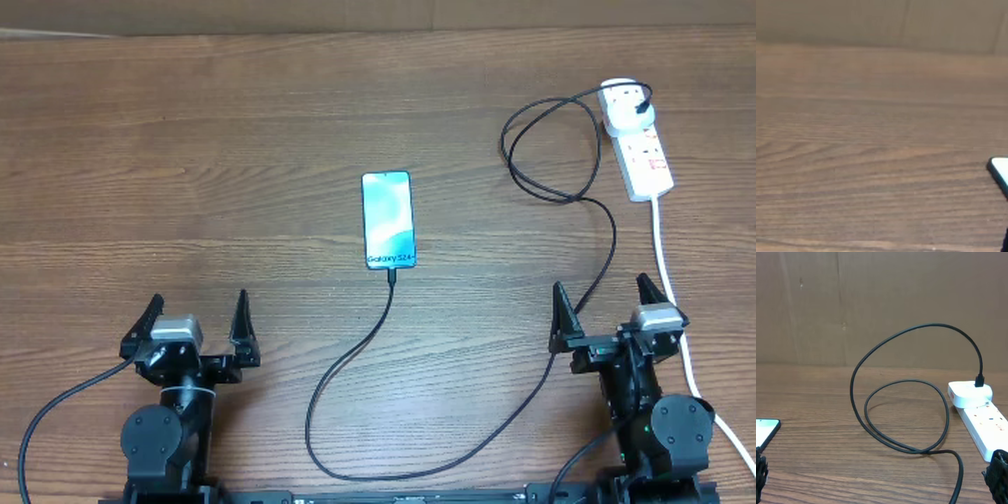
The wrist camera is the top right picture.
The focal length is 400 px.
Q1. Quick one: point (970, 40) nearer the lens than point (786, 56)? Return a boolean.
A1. False

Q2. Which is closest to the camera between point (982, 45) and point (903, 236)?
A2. From the camera's viewpoint, the closer of point (982, 45) and point (903, 236) is point (903, 236).

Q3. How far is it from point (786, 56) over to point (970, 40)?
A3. The real-world distance between point (786, 56) and point (970, 40) is approximately 28.8 centimetres.

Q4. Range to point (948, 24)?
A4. The z-distance from the camera to point (948, 24) is 63.2 centimetres.

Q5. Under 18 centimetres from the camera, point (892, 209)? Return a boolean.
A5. False

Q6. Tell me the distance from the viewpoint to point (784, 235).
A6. The range from the camera to point (784, 235) is 30.0 centimetres.

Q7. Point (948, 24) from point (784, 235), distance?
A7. The vector from point (948, 24) to point (784, 235) has a length of 44.2 centimetres.

